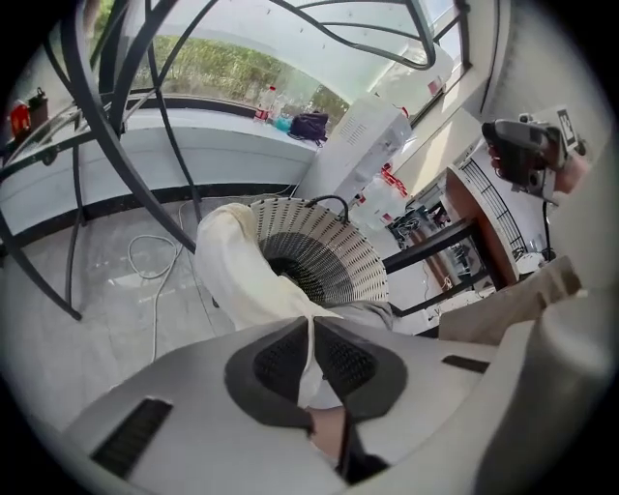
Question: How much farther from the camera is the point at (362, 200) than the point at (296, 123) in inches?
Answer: 18.8 in.

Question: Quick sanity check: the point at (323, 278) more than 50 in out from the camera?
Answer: No.

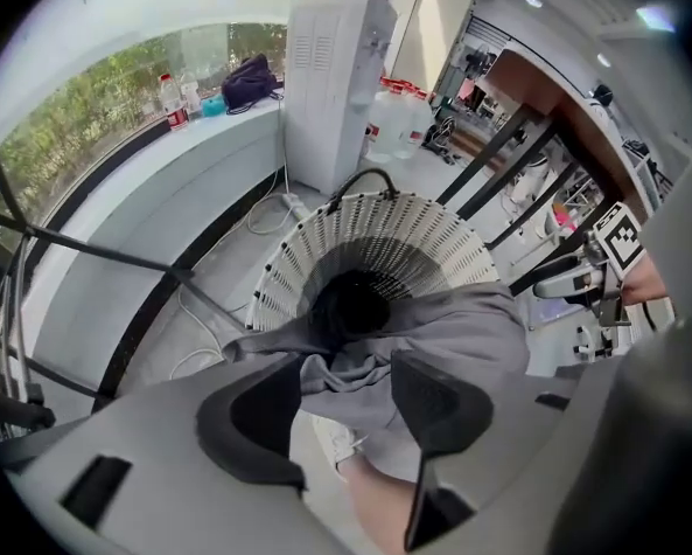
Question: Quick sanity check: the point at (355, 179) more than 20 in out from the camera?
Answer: No.

